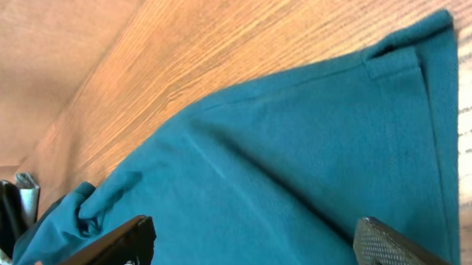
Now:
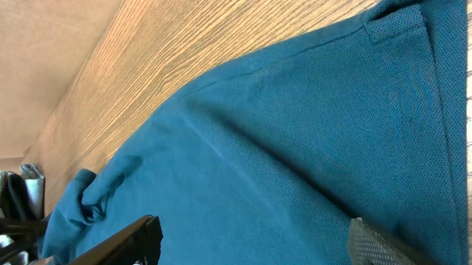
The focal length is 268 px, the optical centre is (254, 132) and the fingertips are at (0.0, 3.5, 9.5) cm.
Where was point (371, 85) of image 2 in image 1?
[370, 117]
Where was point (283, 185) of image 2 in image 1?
[283, 208]
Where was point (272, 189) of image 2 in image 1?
[273, 212]
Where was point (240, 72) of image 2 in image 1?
[244, 97]
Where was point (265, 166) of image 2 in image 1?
[266, 189]
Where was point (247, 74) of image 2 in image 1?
[251, 99]
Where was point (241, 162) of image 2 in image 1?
[243, 183]
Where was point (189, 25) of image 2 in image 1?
[195, 47]
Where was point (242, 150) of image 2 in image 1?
[244, 172]
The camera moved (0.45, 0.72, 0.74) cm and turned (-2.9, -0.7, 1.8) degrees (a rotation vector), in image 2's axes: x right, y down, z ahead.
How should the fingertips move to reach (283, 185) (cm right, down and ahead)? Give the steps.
Same point in image 1: (283, 208)
Lens distortion: small
Without the rotation = (283, 208) rotated by (2.9, 0.7, -1.8) degrees = (288, 193)
Parallax in y = 193 - 185 = 8 px, too small to triangulate
Estimated depth ≈ 16.7 cm
Right of the camera = (x - centre x) * depth / focal length = (283 - 254) * 16.7 / 268 = 1.8 cm
Down from the camera = (y - centre y) * depth / focal length = (185 - 132) * 16.7 / 268 = 3.3 cm
From the fingertips = (right, down, depth) - fingertips = (1.8, 3.3, 16.7) - (0.0, 3.5, 9.5) = (1.8, -0.2, 7.2) cm
Between the fingers? no
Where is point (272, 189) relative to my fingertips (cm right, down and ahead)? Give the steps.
Same point in image 1: (273, 212)
Lens distortion: small
Without the rotation = (273, 212) rotated by (2.9, 0.7, -1.8) degrees = (278, 197)
Parallax in y = 197 - 189 = 8 px, too small to triangulate
Estimated depth ≈ 17.1 cm
Right of the camera = (x - centre x) * depth / focal length = (272 - 254) * 17.1 / 268 = 1.1 cm
Down from the camera = (y - centre y) * depth / focal length = (189 - 132) * 17.1 / 268 = 3.6 cm
From the fingertips = (right, down, depth) - fingertips = (1.1, 3.6, 17.1) - (0.0, 3.5, 9.5) = (1.1, 0.1, 7.6) cm
Between the fingers? no
